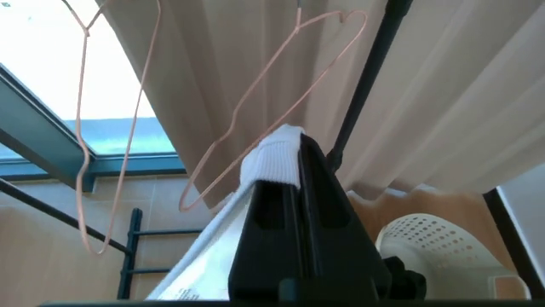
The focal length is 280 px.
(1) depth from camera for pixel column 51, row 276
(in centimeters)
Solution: approximately 120.7 centimeters
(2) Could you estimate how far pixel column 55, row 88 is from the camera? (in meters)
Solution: approximately 1.007 meters
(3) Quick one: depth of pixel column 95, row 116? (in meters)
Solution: approximately 1.156 meters
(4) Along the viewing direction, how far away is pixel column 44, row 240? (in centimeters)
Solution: approximately 128.0 centimeters
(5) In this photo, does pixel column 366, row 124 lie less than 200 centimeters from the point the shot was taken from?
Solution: yes
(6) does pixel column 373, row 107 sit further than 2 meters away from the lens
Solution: no
